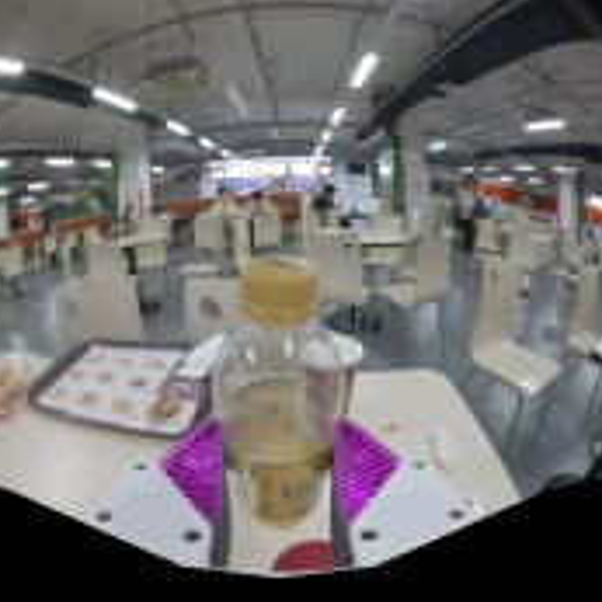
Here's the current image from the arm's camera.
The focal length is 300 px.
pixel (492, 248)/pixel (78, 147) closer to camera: pixel (492, 248)
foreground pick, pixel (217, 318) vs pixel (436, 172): pixel (217, 318)
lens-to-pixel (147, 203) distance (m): 6.2
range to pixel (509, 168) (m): 6.0
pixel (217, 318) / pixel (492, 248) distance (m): 4.3
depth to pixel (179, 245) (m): 6.0
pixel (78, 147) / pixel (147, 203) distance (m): 2.6
